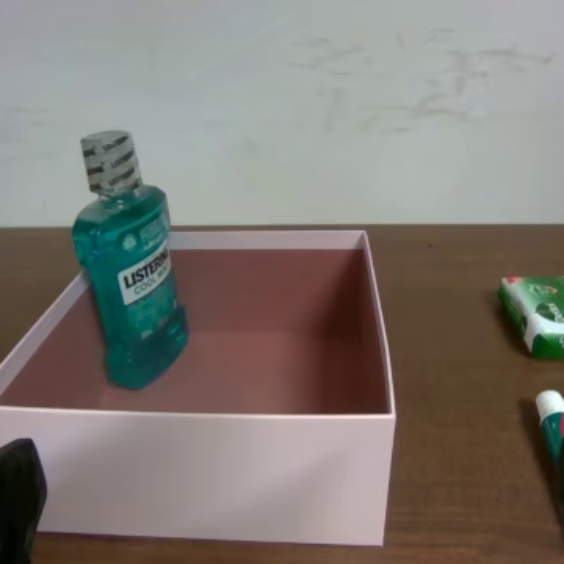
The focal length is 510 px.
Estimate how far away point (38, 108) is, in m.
0.59
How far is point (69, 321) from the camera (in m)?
0.32
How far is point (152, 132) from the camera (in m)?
0.59
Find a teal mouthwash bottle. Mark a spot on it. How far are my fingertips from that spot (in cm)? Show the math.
Where the fingertips would meet: at (285, 467), depth ≈ 9.5 cm
Teal mouthwash bottle: at (122, 224), depth ≈ 31.3 cm
Ahead = object depth - fingertip depth = 31.3 - 9.5 = 21.8 cm
Right of the fingertips ≈ -10.1 cm
Down from the fingertips ≈ -6.9 cm
Distance = √(ahead² + right² + down²) = √(21.8² + (-10.1)² + (-6.9)²) = 25.0 cm
